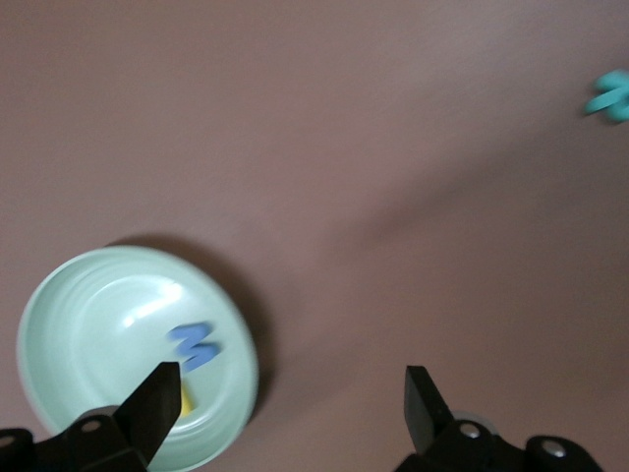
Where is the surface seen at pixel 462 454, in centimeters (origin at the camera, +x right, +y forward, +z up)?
(3.6, 9.4, -5.3)

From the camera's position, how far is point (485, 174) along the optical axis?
0.28 meters

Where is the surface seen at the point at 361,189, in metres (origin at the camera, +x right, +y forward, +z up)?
(0.033, 0.292, 0.039)

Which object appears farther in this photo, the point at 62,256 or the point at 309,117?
the point at 62,256

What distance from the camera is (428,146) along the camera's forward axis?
0.28 metres

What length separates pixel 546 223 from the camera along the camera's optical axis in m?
0.28

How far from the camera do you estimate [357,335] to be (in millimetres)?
312

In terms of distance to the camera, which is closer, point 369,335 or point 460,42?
point 460,42

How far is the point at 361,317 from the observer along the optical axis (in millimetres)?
309

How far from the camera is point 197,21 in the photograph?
282mm

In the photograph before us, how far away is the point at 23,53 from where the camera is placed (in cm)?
29.8

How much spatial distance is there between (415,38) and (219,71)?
0.15 meters

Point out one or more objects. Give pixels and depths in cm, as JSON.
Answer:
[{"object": "pale green plate", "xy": [80, 325], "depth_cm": 32.9}]

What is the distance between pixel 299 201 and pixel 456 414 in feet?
0.71

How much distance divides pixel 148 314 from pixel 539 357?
32.2cm

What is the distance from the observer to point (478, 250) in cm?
29.2

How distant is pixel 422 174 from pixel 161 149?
204 millimetres
